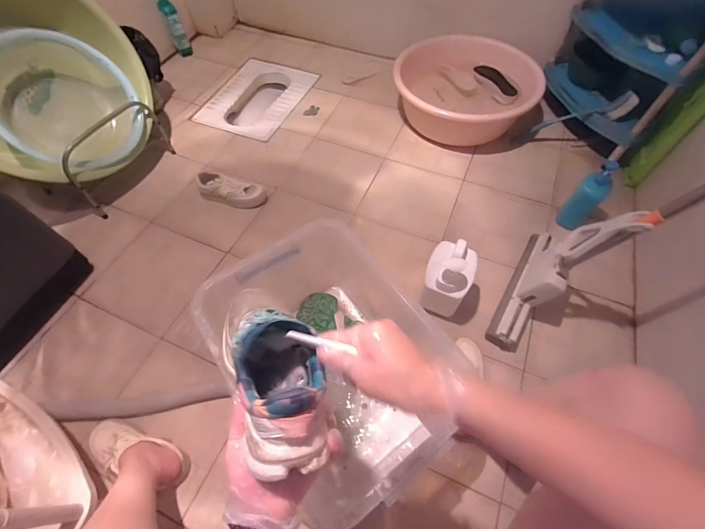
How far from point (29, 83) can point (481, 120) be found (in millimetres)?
1470

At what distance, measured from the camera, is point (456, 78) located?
1365 mm

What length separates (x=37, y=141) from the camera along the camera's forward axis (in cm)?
110.1

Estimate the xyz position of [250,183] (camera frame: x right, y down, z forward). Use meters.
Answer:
(-0.346, -0.276, 1.141)

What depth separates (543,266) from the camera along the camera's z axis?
851 millimetres

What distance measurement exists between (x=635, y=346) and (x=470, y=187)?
0.66m

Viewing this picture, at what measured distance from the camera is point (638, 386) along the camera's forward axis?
1.336ft

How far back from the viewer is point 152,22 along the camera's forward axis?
1456 millimetres

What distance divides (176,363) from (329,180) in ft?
2.44

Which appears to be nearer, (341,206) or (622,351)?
(622,351)

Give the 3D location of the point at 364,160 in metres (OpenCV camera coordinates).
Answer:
(0.045, -0.384, 1.239)

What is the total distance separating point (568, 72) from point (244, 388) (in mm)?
1554

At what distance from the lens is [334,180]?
1.19 m

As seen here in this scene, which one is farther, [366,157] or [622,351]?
[366,157]

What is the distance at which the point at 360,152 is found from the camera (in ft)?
4.12

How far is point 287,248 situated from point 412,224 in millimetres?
528

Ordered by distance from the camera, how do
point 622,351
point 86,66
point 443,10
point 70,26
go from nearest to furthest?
point 622,351 < point 70,26 < point 86,66 < point 443,10

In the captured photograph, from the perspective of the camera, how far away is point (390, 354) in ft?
0.93

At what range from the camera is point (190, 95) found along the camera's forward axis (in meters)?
1.51

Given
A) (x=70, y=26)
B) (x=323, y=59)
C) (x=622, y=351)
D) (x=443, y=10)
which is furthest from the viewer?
(x=323, y=59)

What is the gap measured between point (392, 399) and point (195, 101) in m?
1.64

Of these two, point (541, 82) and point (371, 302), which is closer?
point (371, 302)

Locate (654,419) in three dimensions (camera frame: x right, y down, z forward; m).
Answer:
(0.343, 0.176, 0.383)
